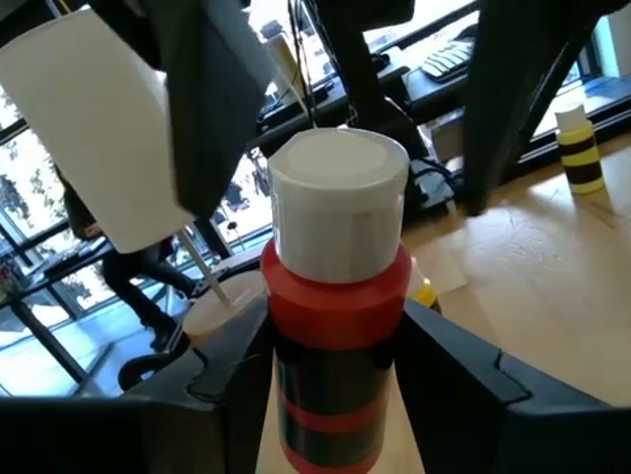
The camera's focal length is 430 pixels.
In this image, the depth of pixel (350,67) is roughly 505 millimeters.
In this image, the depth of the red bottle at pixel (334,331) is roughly 85 millimeters.
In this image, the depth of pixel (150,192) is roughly 485 millimeters.
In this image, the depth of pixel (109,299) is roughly 3755 millimeters.
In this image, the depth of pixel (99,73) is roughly 433 millimeters.
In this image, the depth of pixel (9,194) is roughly 3349 millimeters.
